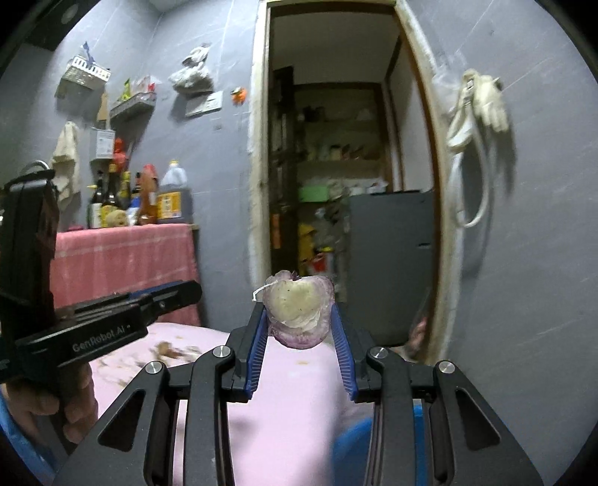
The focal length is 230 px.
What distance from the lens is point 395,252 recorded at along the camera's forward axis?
1091 mm

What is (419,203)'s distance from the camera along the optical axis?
3.467ft

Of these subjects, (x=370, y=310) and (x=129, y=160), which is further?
(x=370, y=310)

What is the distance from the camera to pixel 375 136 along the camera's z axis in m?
1.868

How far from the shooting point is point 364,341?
0.277 ft

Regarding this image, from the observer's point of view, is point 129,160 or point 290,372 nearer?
point 290,372

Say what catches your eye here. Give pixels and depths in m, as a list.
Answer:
- open doorway (336,168): 1.971 m
- pink-clothed counter (123,254): 0.448 m
- grey appliance (391,262): 1.099 m

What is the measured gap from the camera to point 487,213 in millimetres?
597

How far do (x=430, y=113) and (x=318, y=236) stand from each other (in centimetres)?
125.0

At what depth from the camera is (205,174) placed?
79.5cm

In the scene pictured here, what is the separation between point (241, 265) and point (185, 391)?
777mm

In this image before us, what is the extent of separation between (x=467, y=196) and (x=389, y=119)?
4.806ft

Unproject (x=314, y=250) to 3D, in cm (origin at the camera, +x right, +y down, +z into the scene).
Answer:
(14.2, 1.3, 181.5)

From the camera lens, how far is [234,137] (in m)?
0.766

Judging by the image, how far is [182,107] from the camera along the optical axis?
772 millimetres

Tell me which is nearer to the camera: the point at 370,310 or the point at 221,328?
the point at 221,328

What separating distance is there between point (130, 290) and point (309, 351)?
460mm

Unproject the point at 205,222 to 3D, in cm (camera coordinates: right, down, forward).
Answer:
(-34.4, -10.0, 81.7)
